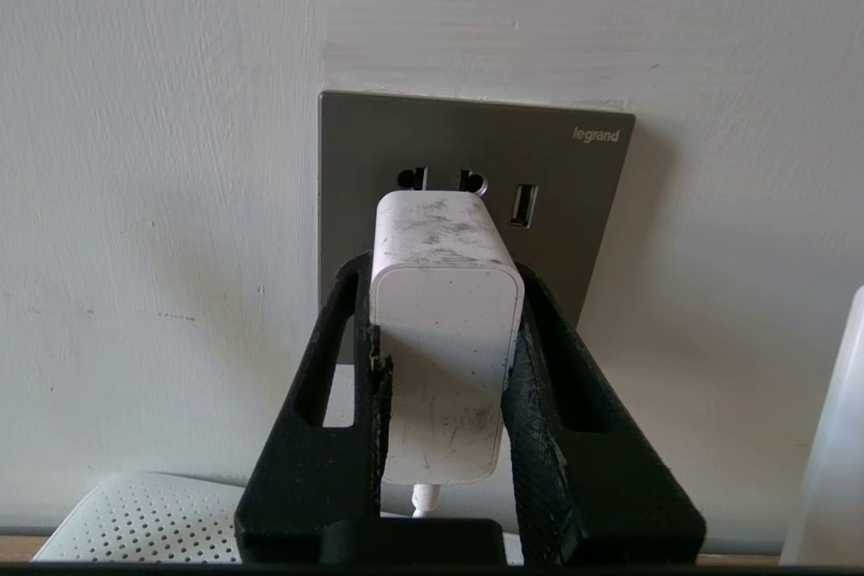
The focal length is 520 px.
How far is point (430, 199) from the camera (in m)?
0.130
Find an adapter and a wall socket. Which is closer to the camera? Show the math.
Adapter: at (443, 337), depth ≈ 10.3 cm
Wall socket: at (583, 232), depth ≈ 16.4 cm
Comparison: 10.3 < 16.4
Answer: adapter
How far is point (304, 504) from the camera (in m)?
0.069
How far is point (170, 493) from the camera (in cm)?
20.7
